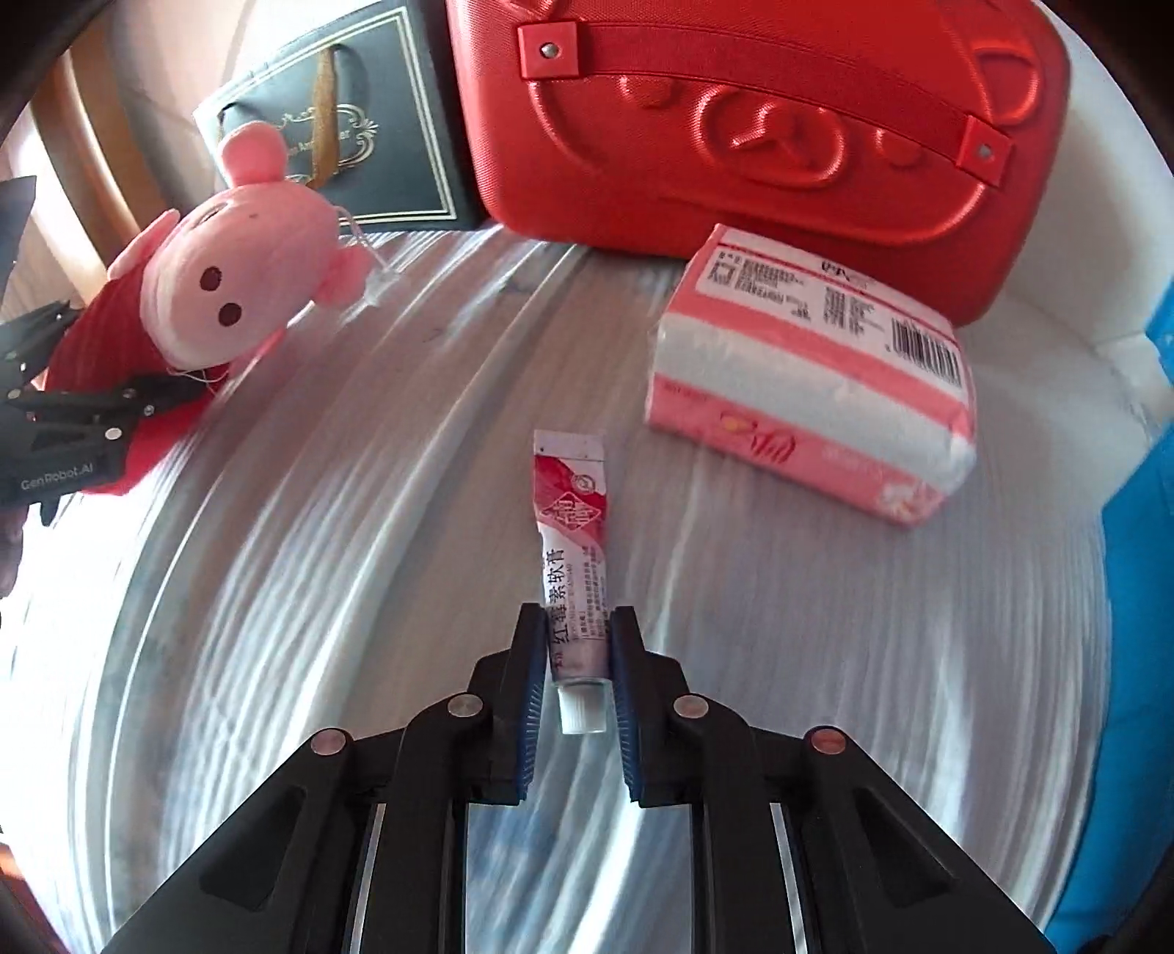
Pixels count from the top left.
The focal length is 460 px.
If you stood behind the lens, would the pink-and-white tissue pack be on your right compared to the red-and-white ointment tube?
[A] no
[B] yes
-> B
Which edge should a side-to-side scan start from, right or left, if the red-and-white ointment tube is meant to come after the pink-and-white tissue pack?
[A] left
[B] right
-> B
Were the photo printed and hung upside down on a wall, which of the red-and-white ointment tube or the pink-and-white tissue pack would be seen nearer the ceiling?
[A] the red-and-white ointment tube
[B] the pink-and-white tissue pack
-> A
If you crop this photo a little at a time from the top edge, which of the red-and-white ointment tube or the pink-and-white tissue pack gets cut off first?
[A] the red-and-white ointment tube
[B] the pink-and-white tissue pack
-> B
